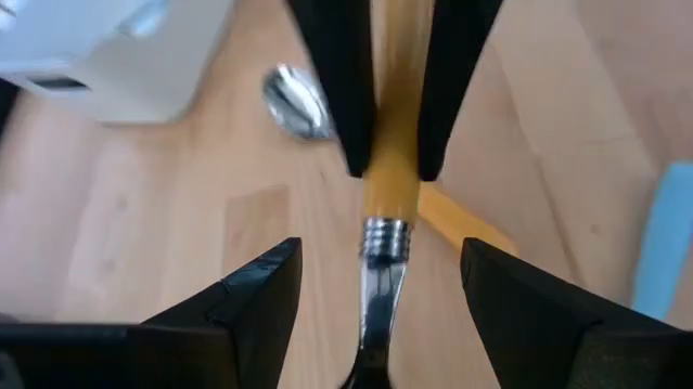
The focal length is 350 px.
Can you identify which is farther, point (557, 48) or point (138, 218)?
point (138, 218)

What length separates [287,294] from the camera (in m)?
0.087

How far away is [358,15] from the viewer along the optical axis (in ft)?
0.237

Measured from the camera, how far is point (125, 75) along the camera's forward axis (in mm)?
242

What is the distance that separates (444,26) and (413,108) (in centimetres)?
2.4

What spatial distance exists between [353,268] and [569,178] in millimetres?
115

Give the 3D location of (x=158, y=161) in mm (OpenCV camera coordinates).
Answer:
(-147, -25, 275)

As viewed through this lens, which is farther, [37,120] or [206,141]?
[37,120]

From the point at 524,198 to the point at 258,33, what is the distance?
245mm

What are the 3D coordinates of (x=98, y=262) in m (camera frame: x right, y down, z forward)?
(-0.182, 0.050, 0.256)

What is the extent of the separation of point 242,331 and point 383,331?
0.032m

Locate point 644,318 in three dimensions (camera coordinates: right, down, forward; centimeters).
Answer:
(5.2, 2.1, 6.0)

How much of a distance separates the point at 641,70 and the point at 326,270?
190mm

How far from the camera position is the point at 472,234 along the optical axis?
0.541 feet

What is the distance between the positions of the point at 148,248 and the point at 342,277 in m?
0.148

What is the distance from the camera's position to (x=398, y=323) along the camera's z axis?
0.550ft

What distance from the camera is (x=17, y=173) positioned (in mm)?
342

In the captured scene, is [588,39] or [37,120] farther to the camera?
[37,120]

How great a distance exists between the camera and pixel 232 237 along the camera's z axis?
0.222 m

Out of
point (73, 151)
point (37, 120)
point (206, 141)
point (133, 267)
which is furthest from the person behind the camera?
point (37, 120)

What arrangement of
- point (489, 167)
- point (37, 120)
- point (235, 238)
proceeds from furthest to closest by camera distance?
point (37, 120)
point (235, 238)
point (489, 167)

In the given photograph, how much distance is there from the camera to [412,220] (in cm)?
8.4

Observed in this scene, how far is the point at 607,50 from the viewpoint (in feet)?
0.604
